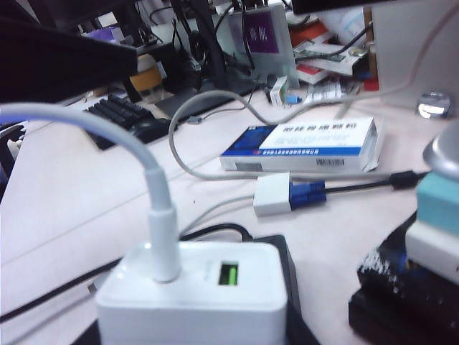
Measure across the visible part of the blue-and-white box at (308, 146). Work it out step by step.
True size ≈ 20.4 cm
Endpoints: (224, 151), (380, 143)
Size in the image = √((380 - 224)² + (151 - 143)²) = 156 px
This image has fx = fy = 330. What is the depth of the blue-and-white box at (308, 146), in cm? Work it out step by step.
Depth = focal length × true size / size in the image = 330 × 20.4 / 156 = 43.2 cm
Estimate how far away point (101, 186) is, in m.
0.552
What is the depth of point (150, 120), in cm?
70.3
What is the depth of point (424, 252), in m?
0.180
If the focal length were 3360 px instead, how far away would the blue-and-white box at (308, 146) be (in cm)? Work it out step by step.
Depth = focal length × true size / size in the image = 3360 × 20.4 / 156 = 439.4 cm
